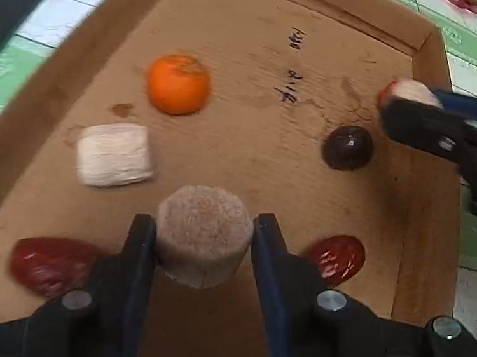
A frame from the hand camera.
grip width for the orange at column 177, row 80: 0.032 m
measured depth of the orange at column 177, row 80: 0.189 m
